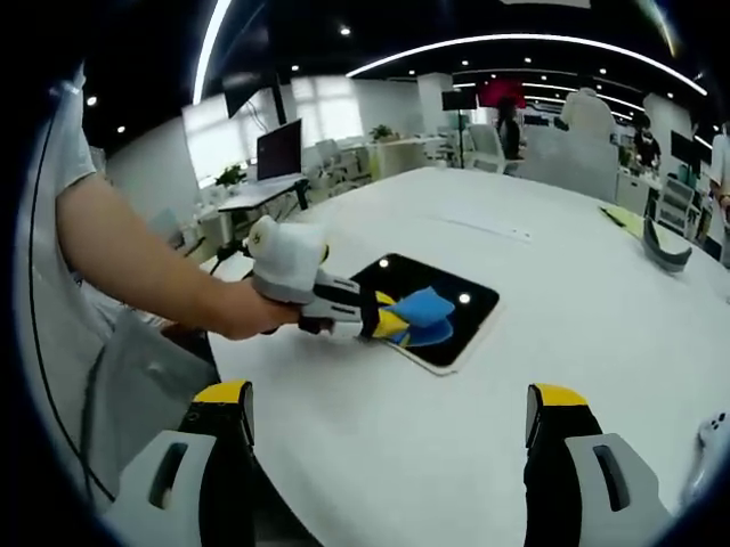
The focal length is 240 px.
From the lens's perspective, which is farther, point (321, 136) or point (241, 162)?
point (321, 136)

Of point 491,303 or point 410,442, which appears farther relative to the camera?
point 491,303

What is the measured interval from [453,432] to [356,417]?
97 millimetres

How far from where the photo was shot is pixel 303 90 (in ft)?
11.557

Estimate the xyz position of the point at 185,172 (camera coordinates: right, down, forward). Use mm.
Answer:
(-3278, -1801, 2781)

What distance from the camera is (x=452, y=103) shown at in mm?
2926

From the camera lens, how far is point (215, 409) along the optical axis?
71 mm

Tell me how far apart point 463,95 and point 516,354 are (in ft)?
13.052

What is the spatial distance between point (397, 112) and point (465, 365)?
20.801ft

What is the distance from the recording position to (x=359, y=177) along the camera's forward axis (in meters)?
4.282

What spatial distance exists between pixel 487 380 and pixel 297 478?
219mm

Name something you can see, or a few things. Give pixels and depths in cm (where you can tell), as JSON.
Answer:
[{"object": "cloth", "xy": [424, 308], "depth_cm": 28.1}, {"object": "mirror", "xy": [468, 312]}]

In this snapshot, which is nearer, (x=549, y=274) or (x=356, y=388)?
(x=356, y=388)

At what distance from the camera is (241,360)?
0.967 feet

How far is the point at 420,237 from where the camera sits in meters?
0.509

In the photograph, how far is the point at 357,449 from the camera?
0.606ft

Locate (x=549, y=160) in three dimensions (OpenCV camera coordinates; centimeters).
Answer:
(73.8, -51.6, 75.8)

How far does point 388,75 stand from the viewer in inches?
171.60
